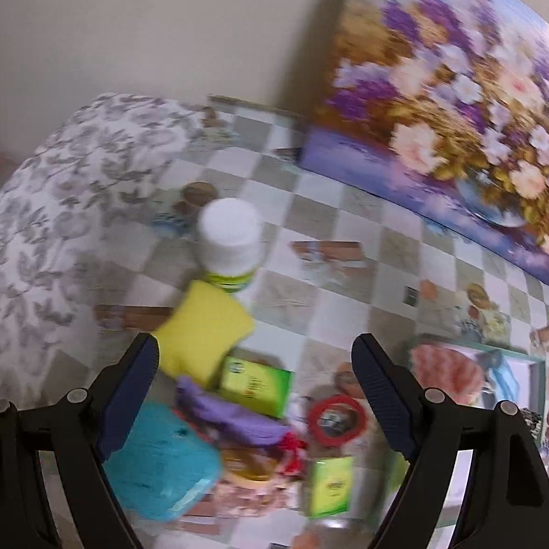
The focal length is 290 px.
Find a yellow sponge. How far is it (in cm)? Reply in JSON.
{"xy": [208, 322], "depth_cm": 26.8}
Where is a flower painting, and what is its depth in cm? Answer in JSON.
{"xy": [457, 109], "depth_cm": 27.3}
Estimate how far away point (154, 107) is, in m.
0.479
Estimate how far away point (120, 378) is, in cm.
8.0
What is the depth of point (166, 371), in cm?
24.1
